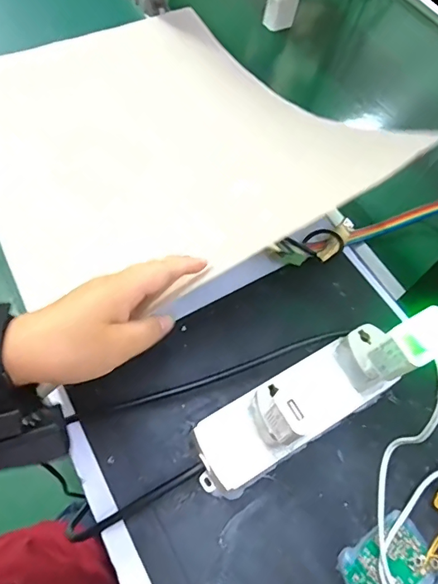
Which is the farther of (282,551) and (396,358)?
(282,551)

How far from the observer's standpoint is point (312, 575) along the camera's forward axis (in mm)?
319

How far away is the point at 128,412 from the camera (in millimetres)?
357

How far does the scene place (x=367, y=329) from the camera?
33.9cm

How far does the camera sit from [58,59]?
1.855ft

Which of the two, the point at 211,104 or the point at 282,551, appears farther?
the point at 211,104

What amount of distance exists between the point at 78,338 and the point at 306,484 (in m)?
0.21

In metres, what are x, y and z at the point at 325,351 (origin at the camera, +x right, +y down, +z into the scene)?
(0.085, 0.048, 0.362)

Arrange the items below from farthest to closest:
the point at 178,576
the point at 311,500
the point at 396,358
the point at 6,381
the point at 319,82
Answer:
the point at 319,82 → the point at 311,500 → the point at 178,576 → the point at 396,358 → the point at 6,381

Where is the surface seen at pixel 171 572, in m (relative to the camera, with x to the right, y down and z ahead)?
(-0.033, 0.192, 0.309)

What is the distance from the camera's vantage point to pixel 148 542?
31.4 centimetres

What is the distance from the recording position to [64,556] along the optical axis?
443 millimetres

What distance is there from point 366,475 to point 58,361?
0.25m

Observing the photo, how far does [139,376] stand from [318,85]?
89.6 centimetres

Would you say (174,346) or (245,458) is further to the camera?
(174,346)

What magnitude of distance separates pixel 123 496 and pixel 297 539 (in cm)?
13.1

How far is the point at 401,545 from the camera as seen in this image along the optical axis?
329 millimetres

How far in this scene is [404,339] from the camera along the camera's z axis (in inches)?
10.70

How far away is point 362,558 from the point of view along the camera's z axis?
32.4cm

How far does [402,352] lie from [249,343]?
0.15m

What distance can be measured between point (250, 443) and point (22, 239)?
447 millimetres

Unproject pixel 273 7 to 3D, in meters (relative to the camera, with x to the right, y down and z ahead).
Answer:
(0.076, -0.397, 0.612)

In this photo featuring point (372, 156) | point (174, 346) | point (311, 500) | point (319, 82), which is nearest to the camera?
point (311, 500)
